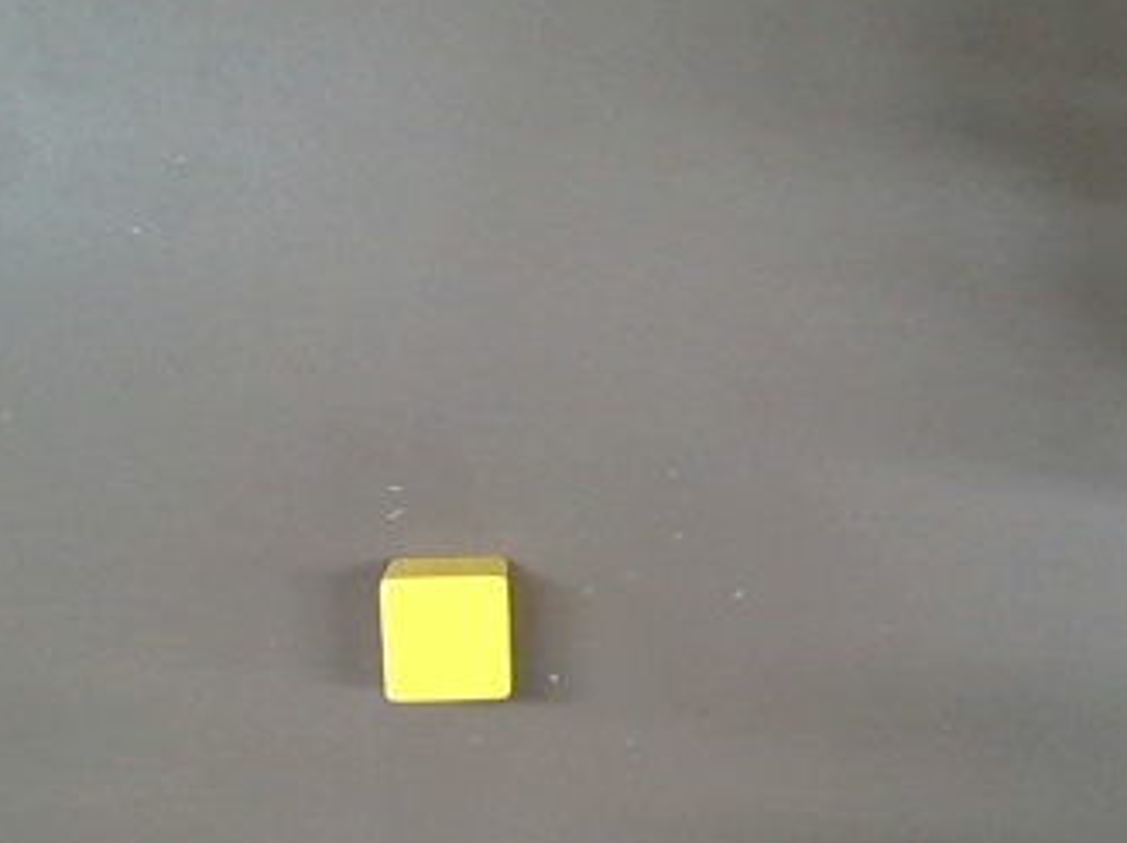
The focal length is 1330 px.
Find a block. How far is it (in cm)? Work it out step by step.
Pixel: (450, 632)
Edge pixels: (378, 630), (515, 630)
Size in the image = 515 − 378 = 137 px
Real size ≈ 5.3 cm
Distance = focal length × real size ÷ size in the image = 1330 × 5.3 ÷ 137 = 51.5 cm
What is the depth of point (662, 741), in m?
0.572
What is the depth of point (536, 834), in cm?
58.1
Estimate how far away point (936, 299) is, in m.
0.540
